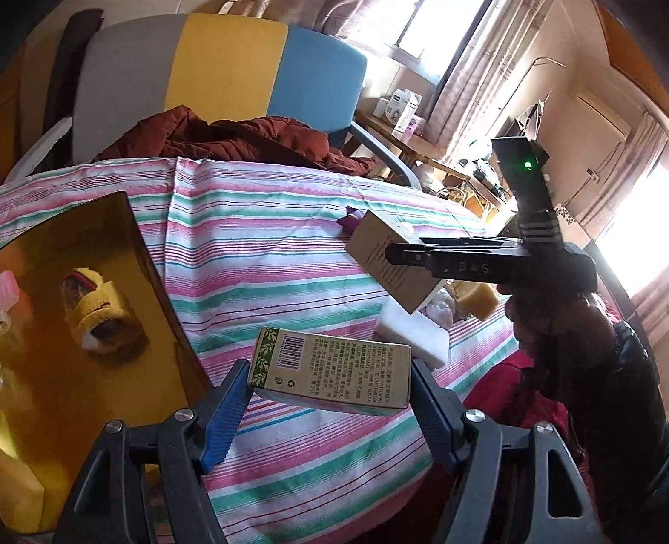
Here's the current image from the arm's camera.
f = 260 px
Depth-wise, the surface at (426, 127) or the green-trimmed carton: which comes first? The green-trimmed carton, I think.
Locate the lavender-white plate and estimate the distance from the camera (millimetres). The camera can't see the lavender-white plate from here.
